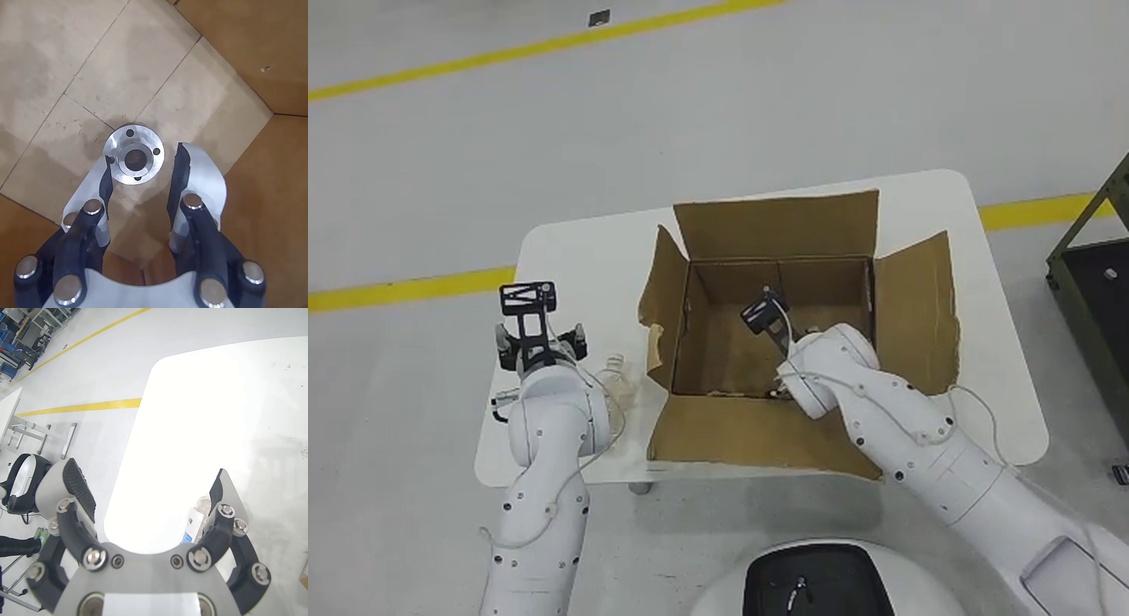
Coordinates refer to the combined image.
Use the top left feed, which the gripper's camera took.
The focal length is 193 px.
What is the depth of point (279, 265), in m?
0.122
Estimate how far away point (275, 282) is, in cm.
11.8
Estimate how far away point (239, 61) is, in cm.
15.5
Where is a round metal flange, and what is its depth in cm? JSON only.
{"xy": [134, 159], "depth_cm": 16.9}
